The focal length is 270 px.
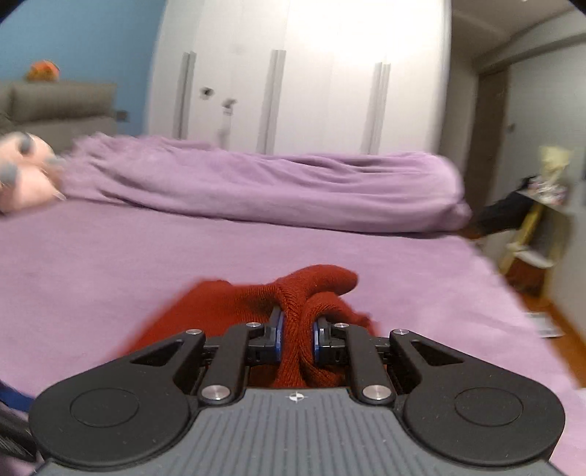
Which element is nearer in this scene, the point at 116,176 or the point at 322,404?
the point at 322,404

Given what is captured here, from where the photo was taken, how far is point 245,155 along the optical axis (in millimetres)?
863

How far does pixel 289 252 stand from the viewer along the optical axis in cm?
53.6

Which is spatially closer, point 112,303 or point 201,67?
point 112,303

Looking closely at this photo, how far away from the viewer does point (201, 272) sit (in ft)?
1.42

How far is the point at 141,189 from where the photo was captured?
69.4 centimetres

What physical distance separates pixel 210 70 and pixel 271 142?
0.82 m

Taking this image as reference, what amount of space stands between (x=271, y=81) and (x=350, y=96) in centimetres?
59.4

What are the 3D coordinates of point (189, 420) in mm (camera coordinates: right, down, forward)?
(-23, 37, 47)

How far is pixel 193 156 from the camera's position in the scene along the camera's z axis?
2.795 feet

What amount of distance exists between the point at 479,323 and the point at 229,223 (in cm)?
56.3

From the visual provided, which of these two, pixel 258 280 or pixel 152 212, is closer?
pixel 258 280

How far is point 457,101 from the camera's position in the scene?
2.64 metres

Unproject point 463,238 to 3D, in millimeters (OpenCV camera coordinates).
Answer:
(507, -33, 727)

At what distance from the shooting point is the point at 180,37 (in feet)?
5.31

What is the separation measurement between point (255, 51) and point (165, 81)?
0.85m

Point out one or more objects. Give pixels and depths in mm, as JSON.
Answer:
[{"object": "purple bed sheet", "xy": [110, 249], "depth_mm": 455}]

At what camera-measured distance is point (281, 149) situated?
1.99 meters
